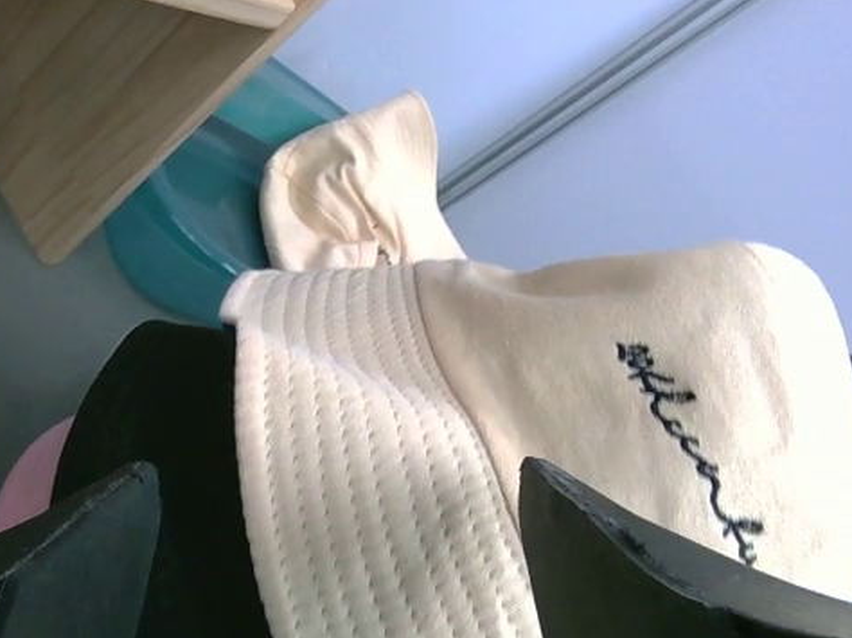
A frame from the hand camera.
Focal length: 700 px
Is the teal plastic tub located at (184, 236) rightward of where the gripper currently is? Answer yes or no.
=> No
